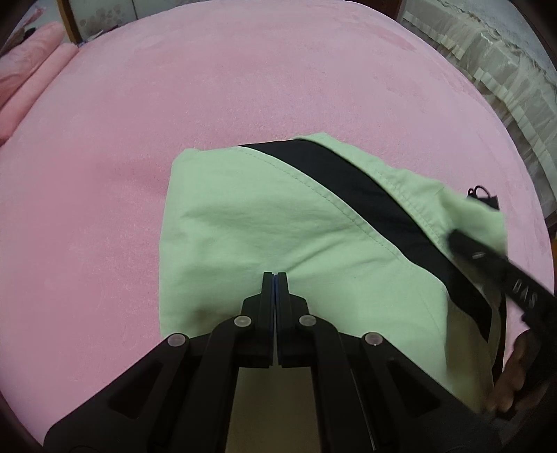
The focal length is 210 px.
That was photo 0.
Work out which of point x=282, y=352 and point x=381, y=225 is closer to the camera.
Point x=282, y=352.

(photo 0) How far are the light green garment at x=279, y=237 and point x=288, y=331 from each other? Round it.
3 inches.

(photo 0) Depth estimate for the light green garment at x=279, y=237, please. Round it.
6 inches.

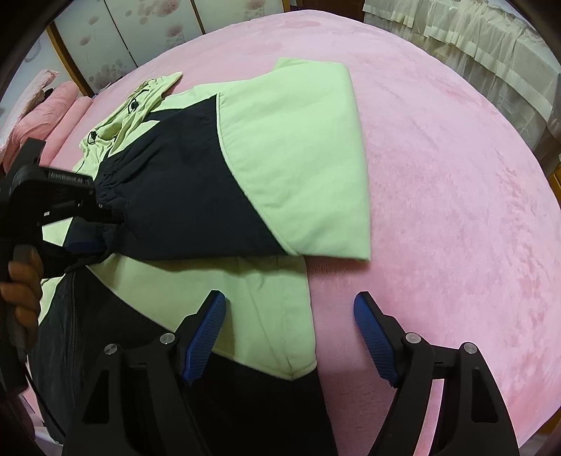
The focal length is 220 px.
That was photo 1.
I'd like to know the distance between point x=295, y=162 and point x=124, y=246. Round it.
6 inches.

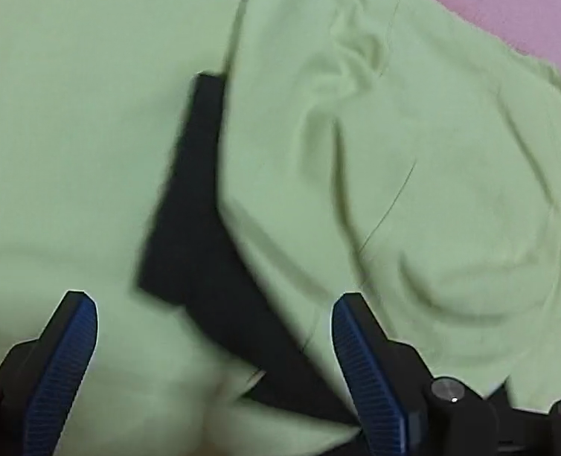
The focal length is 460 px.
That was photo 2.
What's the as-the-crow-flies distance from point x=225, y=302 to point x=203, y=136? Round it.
3 inches.

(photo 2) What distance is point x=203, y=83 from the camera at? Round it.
7 inches.

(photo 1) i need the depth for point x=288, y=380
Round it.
4 inches.

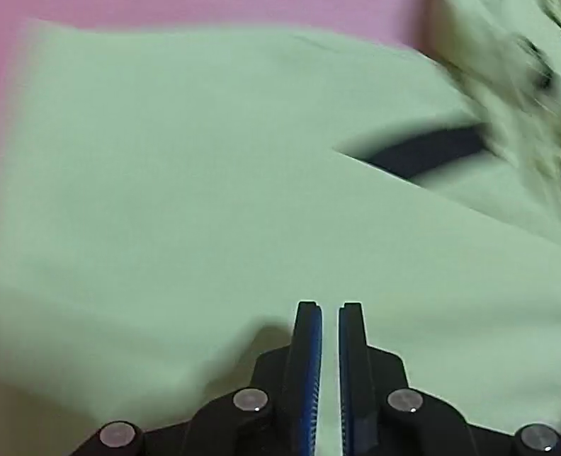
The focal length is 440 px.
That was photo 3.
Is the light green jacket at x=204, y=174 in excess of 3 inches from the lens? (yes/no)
Yes.

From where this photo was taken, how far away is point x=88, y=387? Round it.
5 inches.

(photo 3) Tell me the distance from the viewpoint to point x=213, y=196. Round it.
6 inches.

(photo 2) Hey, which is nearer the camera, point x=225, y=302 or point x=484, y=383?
Point x=225, y=302.

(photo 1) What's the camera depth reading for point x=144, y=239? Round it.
5 inches.

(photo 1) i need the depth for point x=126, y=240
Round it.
5 inches.

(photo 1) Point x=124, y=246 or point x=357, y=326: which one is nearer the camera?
Point x=357, y=326.

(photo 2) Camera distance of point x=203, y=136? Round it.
7 inches.

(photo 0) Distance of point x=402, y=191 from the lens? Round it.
7 inches.

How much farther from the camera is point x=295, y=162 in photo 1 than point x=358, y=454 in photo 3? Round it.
2 inches.

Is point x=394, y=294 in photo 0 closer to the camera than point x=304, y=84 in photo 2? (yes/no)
Yes.

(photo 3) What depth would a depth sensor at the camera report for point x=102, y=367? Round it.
5 inches.

